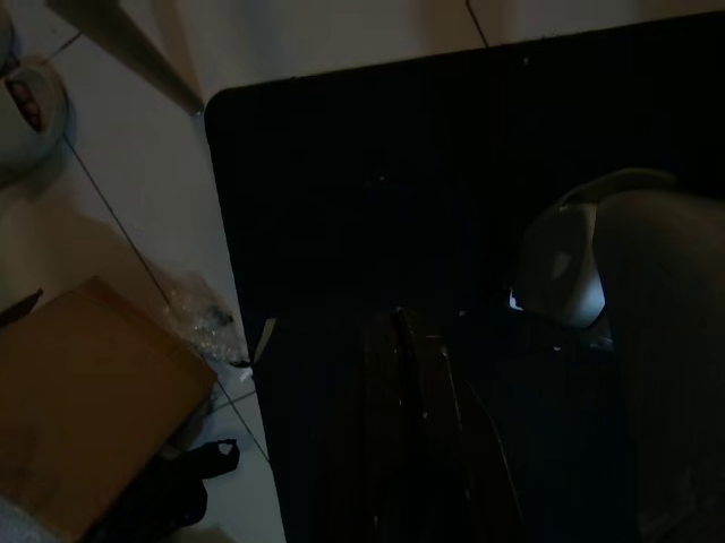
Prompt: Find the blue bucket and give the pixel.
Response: not found

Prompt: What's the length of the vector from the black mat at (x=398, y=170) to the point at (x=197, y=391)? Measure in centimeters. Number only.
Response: 45.1

